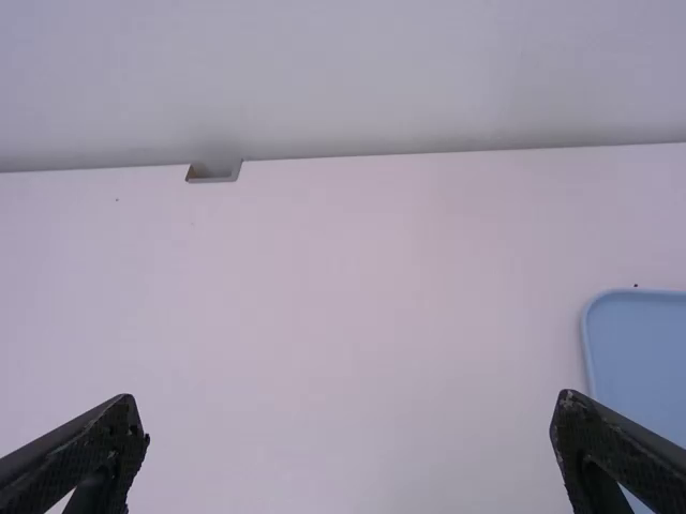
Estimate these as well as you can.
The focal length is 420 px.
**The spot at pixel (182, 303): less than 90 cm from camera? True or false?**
true

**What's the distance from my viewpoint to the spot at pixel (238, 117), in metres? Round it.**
0.46 m

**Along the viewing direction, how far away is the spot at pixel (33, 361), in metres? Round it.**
0.38 m

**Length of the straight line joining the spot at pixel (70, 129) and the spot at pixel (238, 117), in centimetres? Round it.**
21 cm

